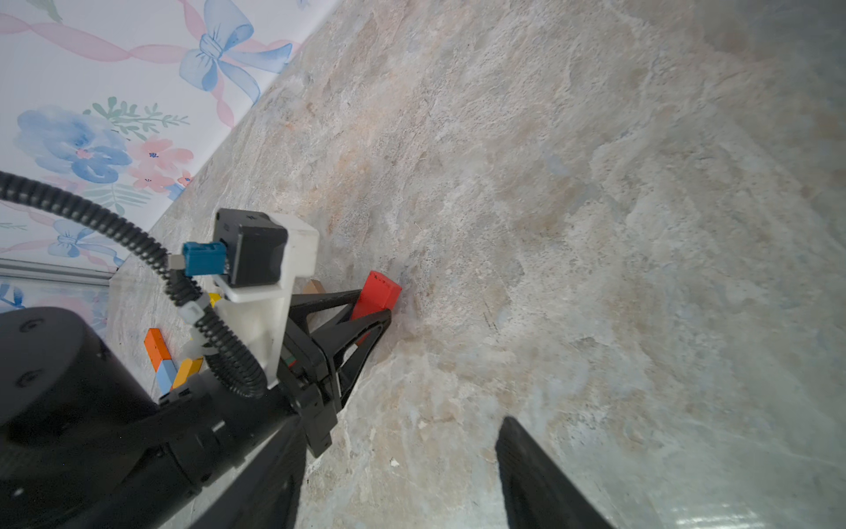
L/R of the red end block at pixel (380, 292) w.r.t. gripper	left
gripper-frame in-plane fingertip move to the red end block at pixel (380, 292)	23 mm left, 49 mm down
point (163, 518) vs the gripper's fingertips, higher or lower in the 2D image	lower
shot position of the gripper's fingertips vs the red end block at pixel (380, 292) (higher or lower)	lower
